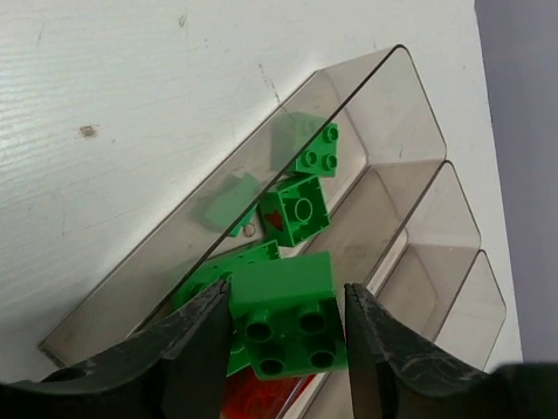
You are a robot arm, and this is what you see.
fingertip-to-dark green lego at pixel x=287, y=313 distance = 1 centimeter
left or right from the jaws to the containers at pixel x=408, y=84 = Right
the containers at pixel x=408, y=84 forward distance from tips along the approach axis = 16 centimeters
